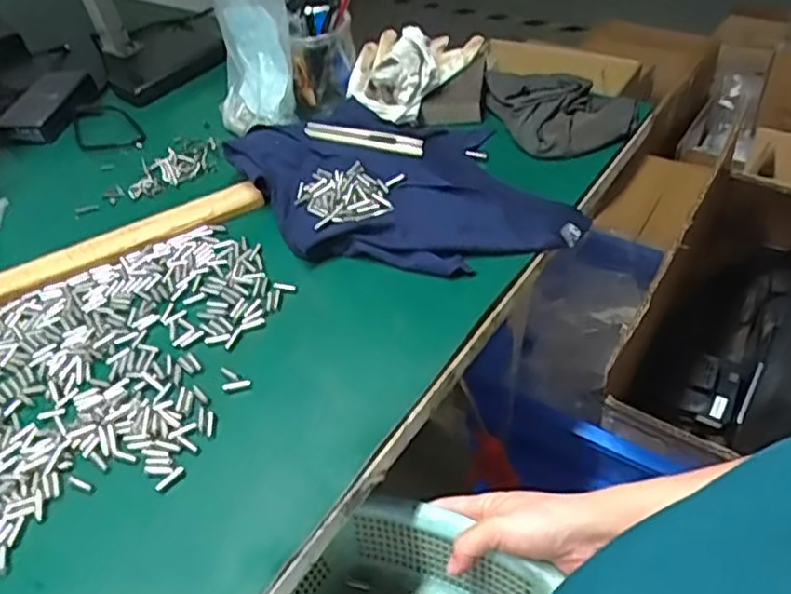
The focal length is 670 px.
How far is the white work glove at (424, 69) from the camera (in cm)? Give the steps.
Opposite edges: (477, 35), (394, 123)
Physical size ≈ 13.9 cm
Size in pixels = √((477 − 394)² + (123 − 35)²) = 121 px
Distance = focal length × physical size ÷ size in pixels = 670 × 13.9 ÷ 121 = 77.0 cm
